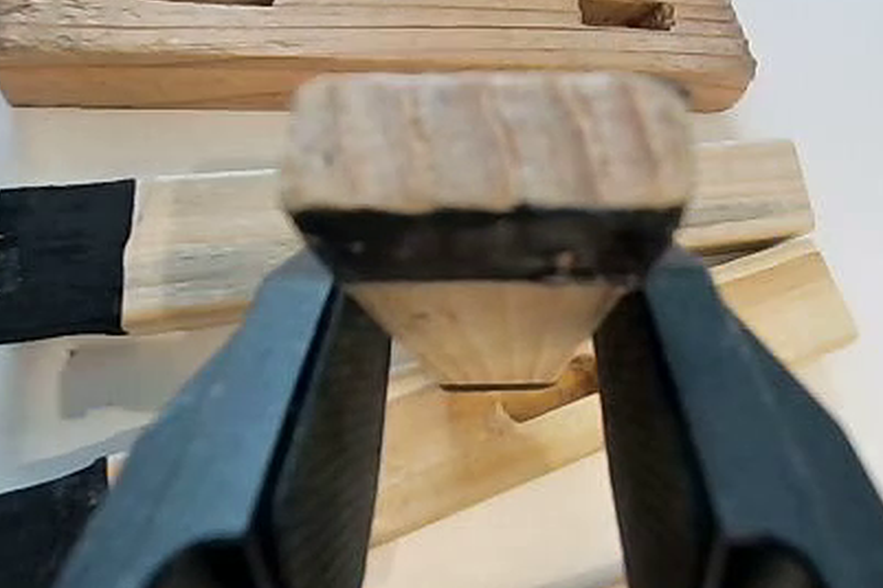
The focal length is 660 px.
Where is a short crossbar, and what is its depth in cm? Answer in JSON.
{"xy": [484, 154], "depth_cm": 5.8}
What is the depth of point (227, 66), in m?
0.151
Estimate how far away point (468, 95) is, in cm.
6.1
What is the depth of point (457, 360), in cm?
9.1
